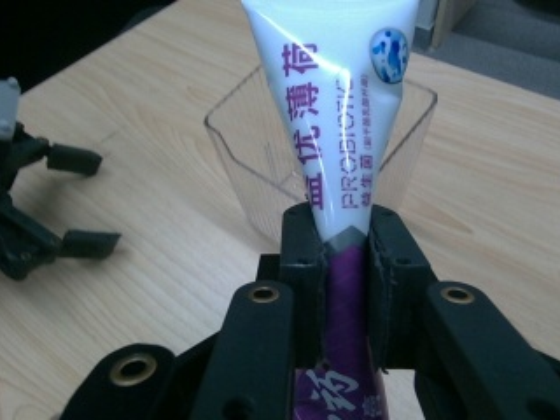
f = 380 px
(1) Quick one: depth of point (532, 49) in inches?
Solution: 50 inches.
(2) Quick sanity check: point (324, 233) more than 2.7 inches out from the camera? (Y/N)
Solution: Y.
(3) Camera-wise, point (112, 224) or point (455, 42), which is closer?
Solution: Point (112, 224).
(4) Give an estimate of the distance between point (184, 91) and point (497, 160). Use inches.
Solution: 13 inches.
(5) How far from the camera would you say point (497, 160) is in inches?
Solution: 13 inches.
